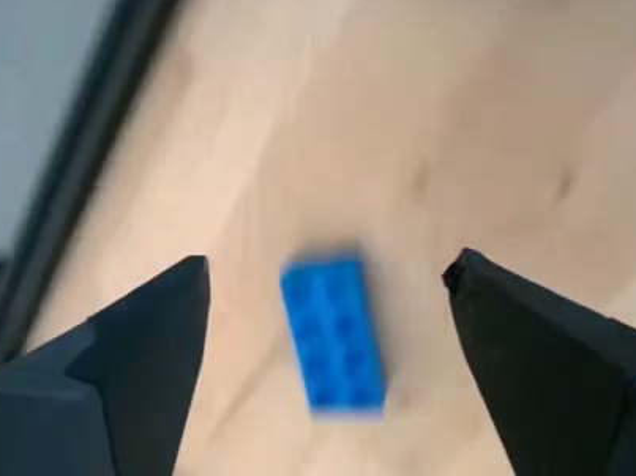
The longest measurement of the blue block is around 6 centimeters.
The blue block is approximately 3 centimeters in width.
